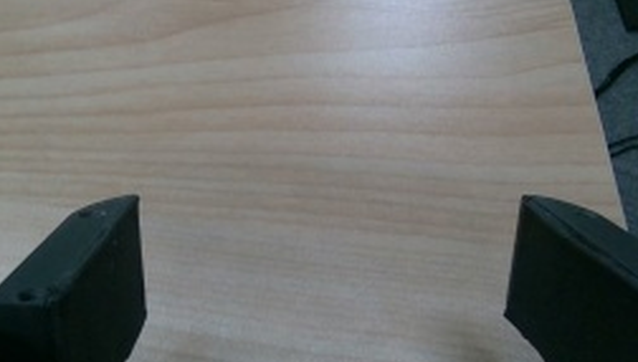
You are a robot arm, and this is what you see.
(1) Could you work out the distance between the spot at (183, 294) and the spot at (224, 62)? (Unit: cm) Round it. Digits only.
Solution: 8
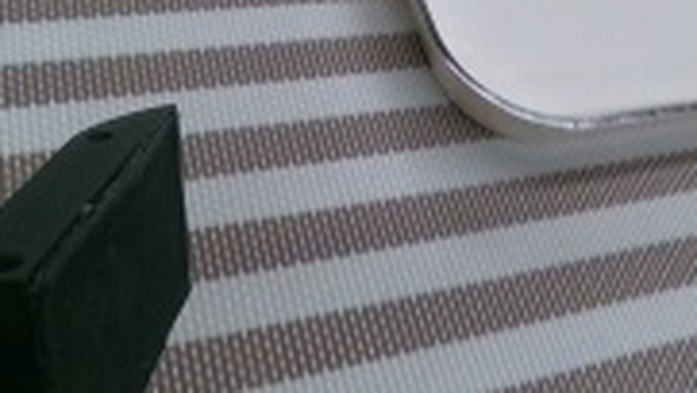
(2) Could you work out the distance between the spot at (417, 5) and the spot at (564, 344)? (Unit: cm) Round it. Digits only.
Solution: 8
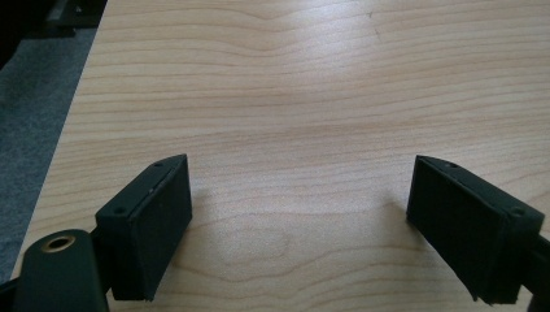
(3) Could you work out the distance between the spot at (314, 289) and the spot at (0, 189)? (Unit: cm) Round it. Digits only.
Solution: 116
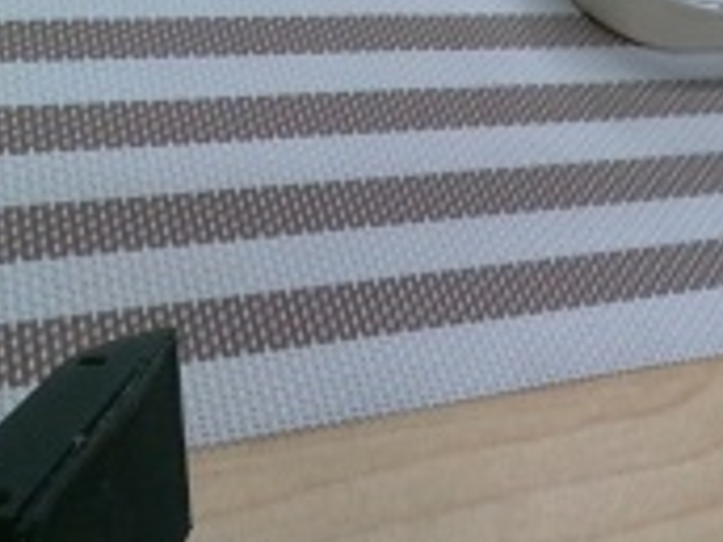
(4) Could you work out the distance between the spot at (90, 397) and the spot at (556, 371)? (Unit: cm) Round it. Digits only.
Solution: 10
